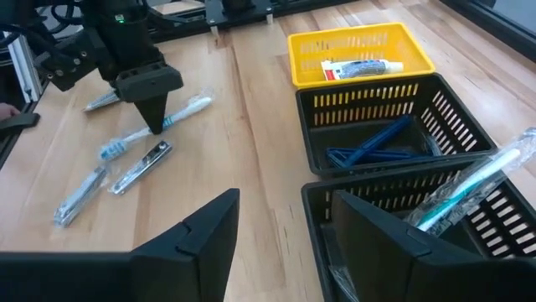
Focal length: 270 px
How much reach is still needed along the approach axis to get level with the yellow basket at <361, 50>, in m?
0.311 metres
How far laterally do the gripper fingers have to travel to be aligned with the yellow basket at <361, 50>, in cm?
Right by 12.3 centimetres
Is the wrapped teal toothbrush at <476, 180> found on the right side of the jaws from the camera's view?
Yes
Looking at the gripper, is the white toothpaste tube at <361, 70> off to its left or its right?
Right
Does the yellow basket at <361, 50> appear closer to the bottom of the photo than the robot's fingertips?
No
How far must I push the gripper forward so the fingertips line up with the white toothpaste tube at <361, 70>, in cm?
25.6 centimetres
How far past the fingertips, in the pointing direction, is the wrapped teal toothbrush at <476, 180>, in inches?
3.3 inches
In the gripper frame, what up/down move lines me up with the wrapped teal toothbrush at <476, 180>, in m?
Down by 0.034 metres
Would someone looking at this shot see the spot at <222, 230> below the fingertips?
Yes
